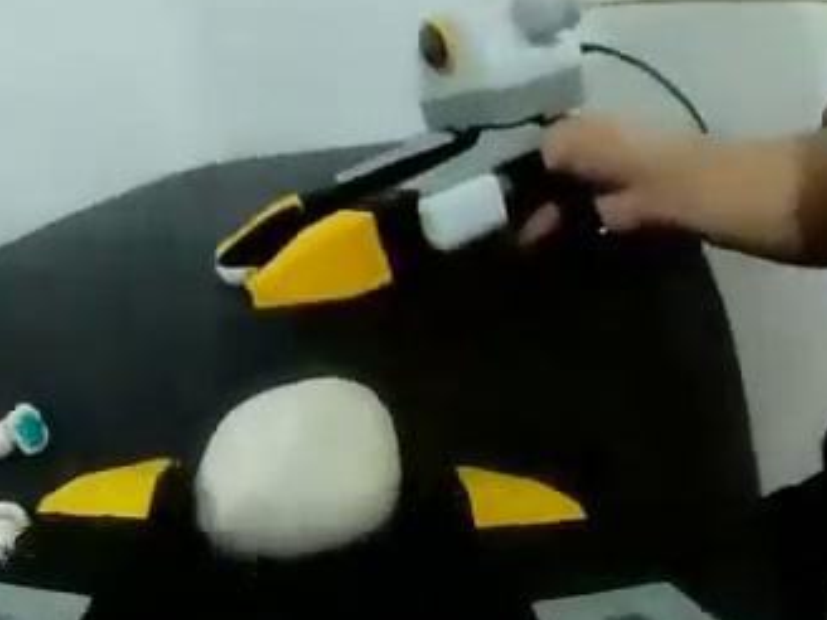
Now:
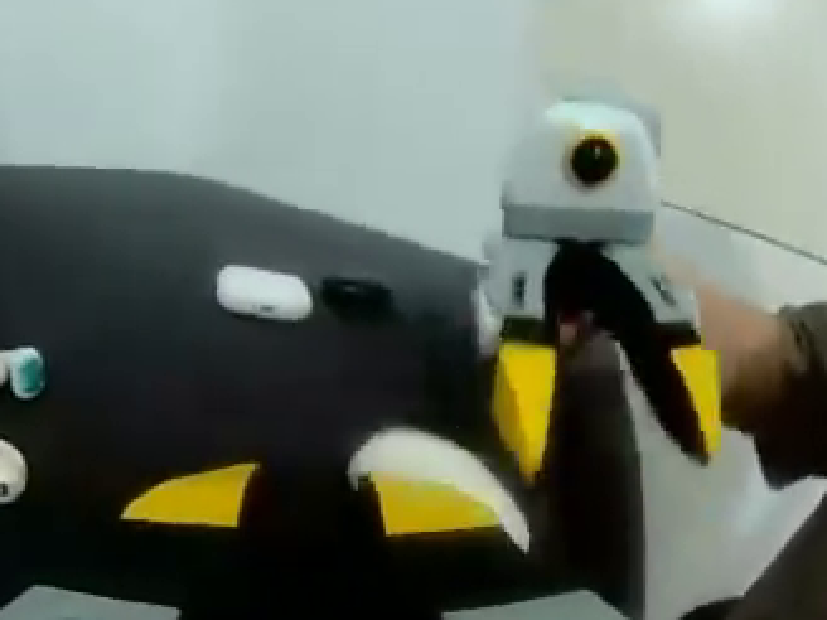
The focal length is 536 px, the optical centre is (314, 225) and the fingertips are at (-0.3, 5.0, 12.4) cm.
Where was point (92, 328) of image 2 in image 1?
[93, 361]
